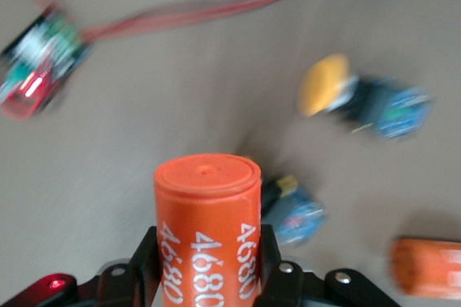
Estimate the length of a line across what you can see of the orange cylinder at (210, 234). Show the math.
Physical size ~ 4.3 cm
Edges: (157, 234), (259, 234)
Size in pixels = 259 - 157 = 102 px
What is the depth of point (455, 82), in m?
0.241
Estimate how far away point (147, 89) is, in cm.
22.4
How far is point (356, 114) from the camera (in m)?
0.214
